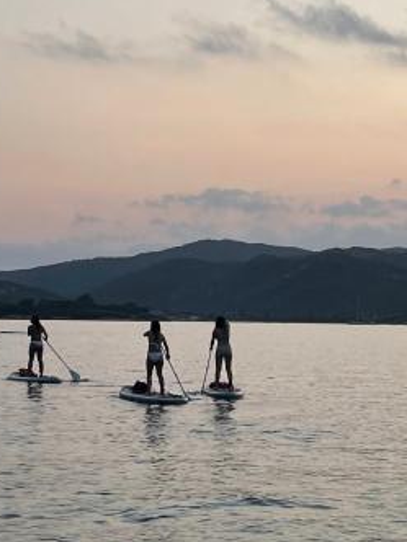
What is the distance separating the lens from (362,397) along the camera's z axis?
215 ft

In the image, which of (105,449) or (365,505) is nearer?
(365,505)

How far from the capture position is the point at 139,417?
158 feet

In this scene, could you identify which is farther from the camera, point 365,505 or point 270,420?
point 270,420

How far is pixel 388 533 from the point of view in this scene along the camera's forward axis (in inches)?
860

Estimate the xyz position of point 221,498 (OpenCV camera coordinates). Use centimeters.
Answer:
(45, 566, 2608)

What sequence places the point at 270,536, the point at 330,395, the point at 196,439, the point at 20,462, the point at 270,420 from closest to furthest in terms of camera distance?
the point at 270,536 < the point at 20,462 < the point at 196,439 < the point at 270,420 < the point at 330,395

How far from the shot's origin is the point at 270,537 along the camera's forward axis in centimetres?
2131

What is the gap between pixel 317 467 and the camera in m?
31.9

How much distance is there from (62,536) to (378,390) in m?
53.4

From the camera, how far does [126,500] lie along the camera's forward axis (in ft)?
83.7

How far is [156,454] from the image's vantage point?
34410 mm

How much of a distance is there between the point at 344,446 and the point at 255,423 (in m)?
8.54

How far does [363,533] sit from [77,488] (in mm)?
8486

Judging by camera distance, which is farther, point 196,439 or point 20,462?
point 196,439

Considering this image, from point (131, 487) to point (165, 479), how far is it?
1.59 metres

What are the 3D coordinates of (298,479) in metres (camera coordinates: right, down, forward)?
(2.66, 5.85, 29.44)

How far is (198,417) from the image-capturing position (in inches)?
1880

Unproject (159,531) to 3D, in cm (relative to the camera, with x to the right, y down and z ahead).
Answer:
(-91, 539, 2177)

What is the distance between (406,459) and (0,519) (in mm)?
16133

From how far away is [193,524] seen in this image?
22599 mm

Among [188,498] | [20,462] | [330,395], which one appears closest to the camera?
[188,498]

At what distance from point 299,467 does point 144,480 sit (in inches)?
218
